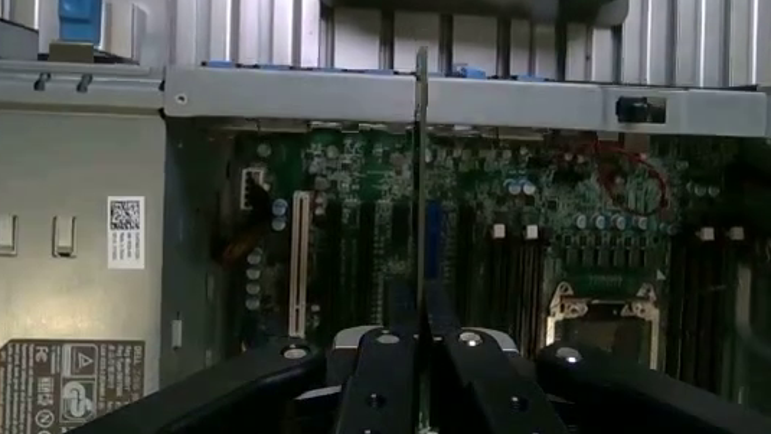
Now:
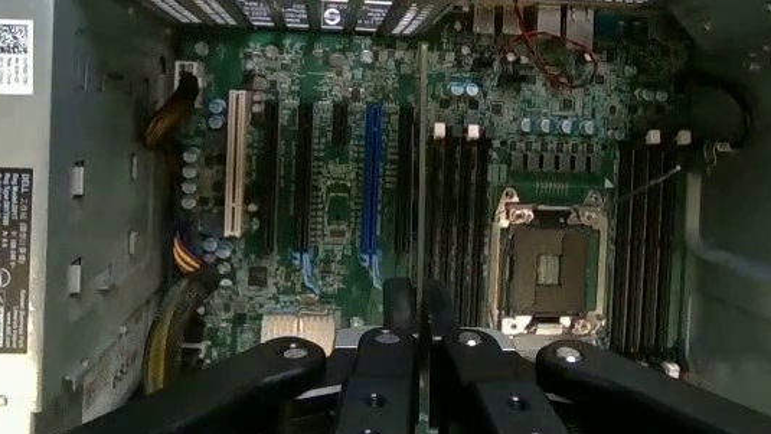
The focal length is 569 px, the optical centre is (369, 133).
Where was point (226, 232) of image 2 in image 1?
[291, 333]
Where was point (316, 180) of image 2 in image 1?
[376, 277]
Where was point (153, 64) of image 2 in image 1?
[222, 174]
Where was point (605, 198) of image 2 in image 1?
[658, 290]
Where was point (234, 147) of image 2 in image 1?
[298, 250]
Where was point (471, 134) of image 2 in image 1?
[530, 235]
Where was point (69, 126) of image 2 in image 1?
[172, 285]
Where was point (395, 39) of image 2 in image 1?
[453, 139]
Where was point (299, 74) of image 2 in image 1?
[359, 173]
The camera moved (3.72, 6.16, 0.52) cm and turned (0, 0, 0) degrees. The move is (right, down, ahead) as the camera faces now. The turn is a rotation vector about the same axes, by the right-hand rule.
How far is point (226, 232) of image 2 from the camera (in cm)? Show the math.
In image 1: (291, 333)
Lens distortion: small
Without the rotation = (291, 333) rotated by (0, 0, 0) degrees = (291, 333)
Parallax in y = 333 - 232 = 101 px
Pixels from centre = 333 - 133 = 200 px
Depth = (focal length * move down - pixels from centre * move ahead) / parallax = (569 * 6.16 - 200 * 0.52) / 101 = (3505.04 - 104) / 101 = 3401.04 / 101 = 33.7 cm
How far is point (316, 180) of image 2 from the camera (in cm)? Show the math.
In image 1: (376, 277)
Lens distortion: small
Without the rotation = (376, 277) rotated by (0, 0, 0) degrees = (376, 277)
Parallax in y = 277 - 180 = 97 px
Pixels from centre = 277 - 133 = 144 px
Depth = (focal length * move down - pixels from centre * move ahead) / parallax = (569 * 6.16 - 144 * 0.52) / 97 = (3505.04 - 74.88) / 97 = 3430.16 / 97 = 35.4 cm
